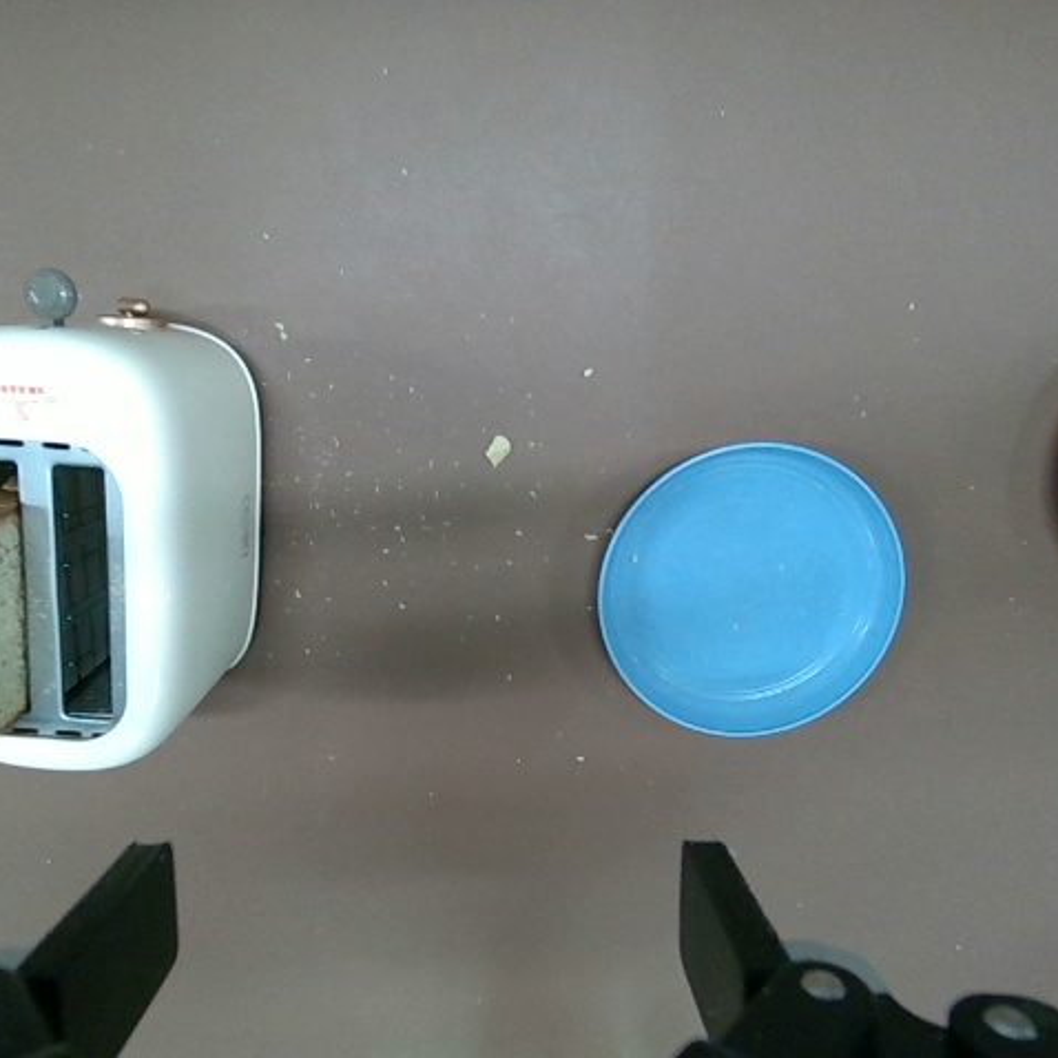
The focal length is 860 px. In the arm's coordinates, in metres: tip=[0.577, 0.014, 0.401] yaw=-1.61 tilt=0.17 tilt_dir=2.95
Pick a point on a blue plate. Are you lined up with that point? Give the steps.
Blue plate: pixel (751, 592)
Spot straight below the gripper: (485, 471)
Gap right in the image ≈ 0.175 m
Gap up in the image ≈ -0.082 m
Image right, in the arm's axes = (cos(yaw), sin(yaw)) = (cos(-1.61), sin(-1.61)) = (-0.039, -0.999)
Image up, in the arm's axes = (-sin(yaw), cos(yaw)) = (0.999, -0.039)
Move = gap right × image right + gap up × image up = 0.175 × (-0.039, -0.999) + (-0.082) × (0.999, -0.039) = (-0.089, -0.172) m
Target = tip + move = (0.577, 0.014) + (-0.089, -0.172) = (0.488, -0.158) m
Length of the move = √((-0.089)² + (-0.172)²) = 0.194 m
Lined up (within 0.02 m)? 0.194 ≥ 0.02, so no
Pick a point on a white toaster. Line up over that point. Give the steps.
White toaster: pixel (120, 421)
Spot straight below the gripper: (485, 471)
Gap right in the image ≈ -0.162 m
Gap up in the image ≈ 0.057 m
Image right, in the arm's axes = (cos(yaw), sin(yaw)) = (cos(-1.61), sin(-1.61)) = (-0.039, -0.999)
Image up, in the arm's axes = (-sin(yaw), cos(yaw)) = (0.999, -0.039)
Move = gap right × image right + gap up × image up = -0.162 × (-0.039, -0.999) + 0.057 × (0.999, -0.039) = (0.063, 0.160) m
Target = tip + move = (0.577, 0.014) + (0.063, 0.160) = (0.640, 0.174) m
Length of the move = √(0.063² + 0.160²) = 0.172 m
Lined up already (within 0.02 m)? 0.172 ≥ 0.02, so no
